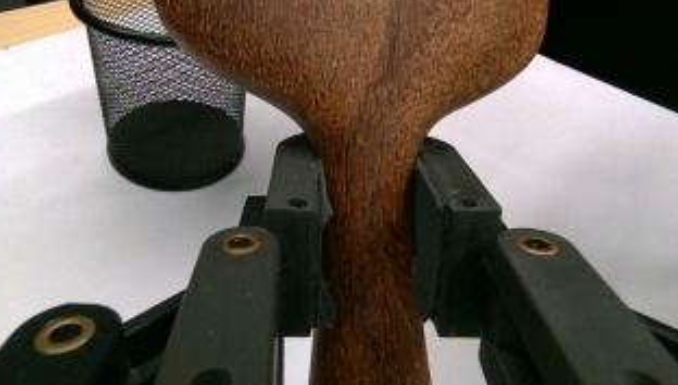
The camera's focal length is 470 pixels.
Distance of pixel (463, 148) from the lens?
35.0 cm.
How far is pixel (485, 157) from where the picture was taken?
34.8 cm.
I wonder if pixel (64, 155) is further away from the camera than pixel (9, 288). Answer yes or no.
Yes.
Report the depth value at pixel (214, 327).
5.6 cm.
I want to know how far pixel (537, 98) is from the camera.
42.2 cm.
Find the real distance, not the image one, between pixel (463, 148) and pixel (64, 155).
26.7 cm.
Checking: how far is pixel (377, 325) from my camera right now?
8.4 cm.
